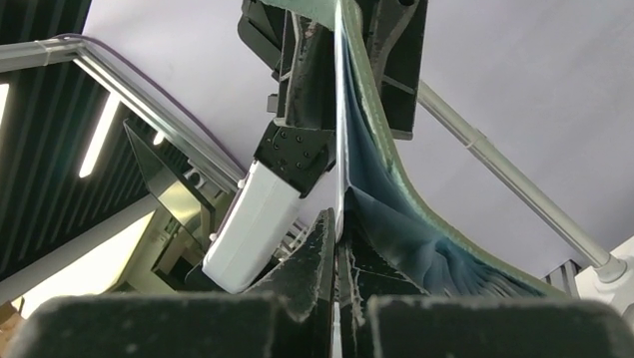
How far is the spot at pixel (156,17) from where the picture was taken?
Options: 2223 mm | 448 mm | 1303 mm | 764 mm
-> 764 mm
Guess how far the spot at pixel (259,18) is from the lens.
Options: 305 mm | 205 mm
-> 305 mm
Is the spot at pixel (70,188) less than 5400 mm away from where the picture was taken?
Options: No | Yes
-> Yes
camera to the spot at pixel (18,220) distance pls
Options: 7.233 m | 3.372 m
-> 3.372 m
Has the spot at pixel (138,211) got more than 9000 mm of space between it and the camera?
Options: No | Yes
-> No
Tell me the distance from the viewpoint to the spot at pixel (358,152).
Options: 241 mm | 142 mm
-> 142 mm
